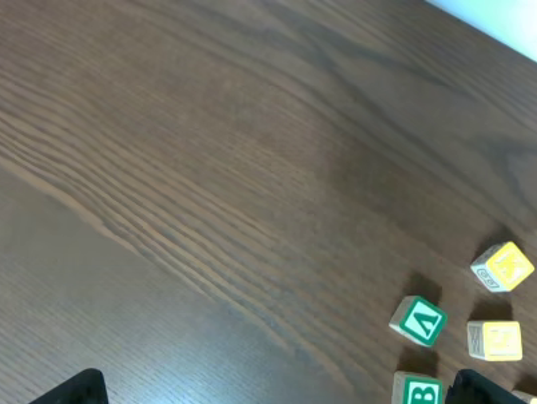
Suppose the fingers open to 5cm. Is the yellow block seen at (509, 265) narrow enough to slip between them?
yes
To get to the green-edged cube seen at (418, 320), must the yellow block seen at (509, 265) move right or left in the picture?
left
